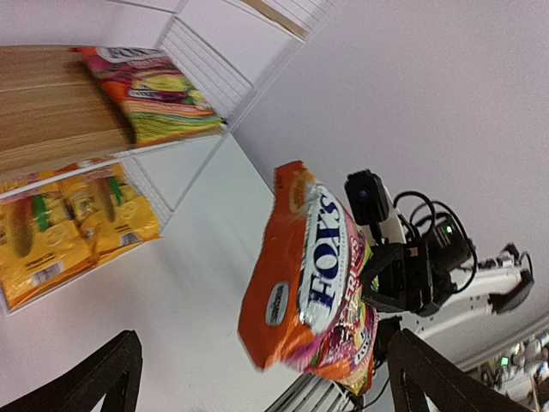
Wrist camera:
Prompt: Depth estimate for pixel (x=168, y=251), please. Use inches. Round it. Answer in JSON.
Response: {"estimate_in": 20}

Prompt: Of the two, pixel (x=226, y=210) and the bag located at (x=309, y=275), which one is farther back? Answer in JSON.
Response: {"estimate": "pixel (x=226, y=210)"}

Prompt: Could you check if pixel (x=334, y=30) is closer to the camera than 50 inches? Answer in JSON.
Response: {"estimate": true}

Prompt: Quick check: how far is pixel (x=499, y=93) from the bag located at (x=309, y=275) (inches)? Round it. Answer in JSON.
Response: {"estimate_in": 27}

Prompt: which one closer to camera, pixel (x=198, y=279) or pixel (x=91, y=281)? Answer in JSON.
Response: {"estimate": "pixel (x=91, y=281)"}

